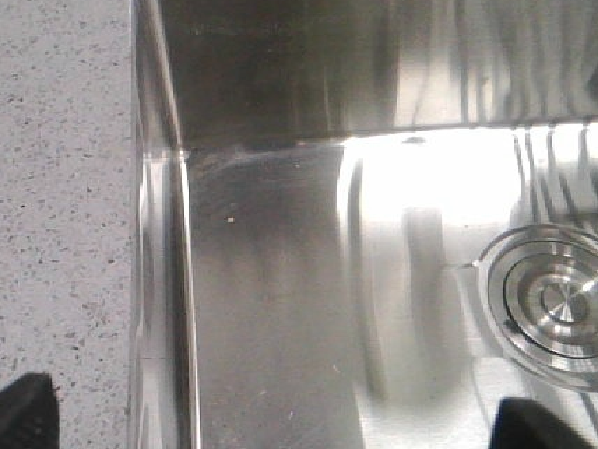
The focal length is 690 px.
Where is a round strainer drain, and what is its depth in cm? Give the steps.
Pixel: (566, 311)
Endpoints: (537, 227), (591, 390)
Span in pixels = √((591 − 537)² + (390 − 227)²) = 172 px
Actual span ≈ 12.8 cm
Depth = focal length × actual span ÷ span in pixels = 690 × 12.8 ÷ 172 = 51.3 cm
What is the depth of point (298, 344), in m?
0.478
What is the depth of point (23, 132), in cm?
32.6
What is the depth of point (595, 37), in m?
0.511
